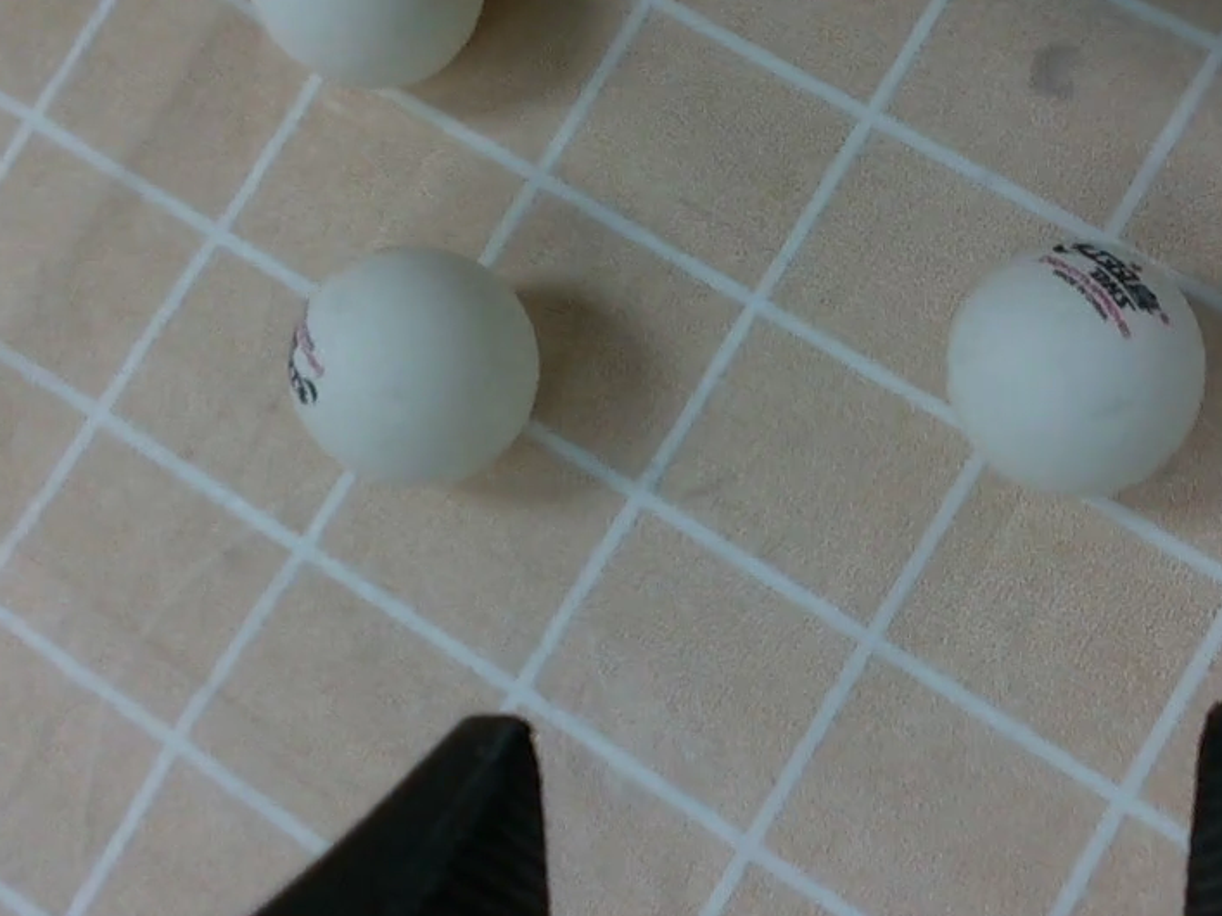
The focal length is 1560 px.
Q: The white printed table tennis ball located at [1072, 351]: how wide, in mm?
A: About 38mm
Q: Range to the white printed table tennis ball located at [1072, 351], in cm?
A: About 23.0cm
